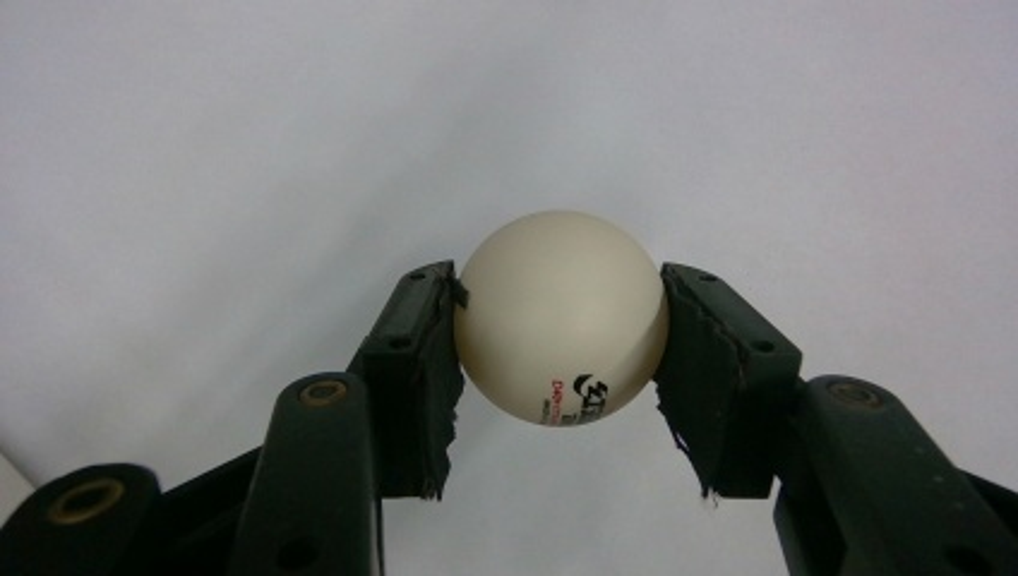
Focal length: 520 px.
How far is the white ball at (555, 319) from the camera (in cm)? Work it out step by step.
Actual span ≈ 3.3 cm
Edges: (454, 319), (666, 319)
Apparent span = 666 - 454 = 212 px
Depth = focal length * actual span / apparent span = 520 * 3.3 / 212 = 8.1 cm
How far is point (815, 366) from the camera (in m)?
0.186
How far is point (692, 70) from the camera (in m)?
0.201
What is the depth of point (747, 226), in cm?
19.3
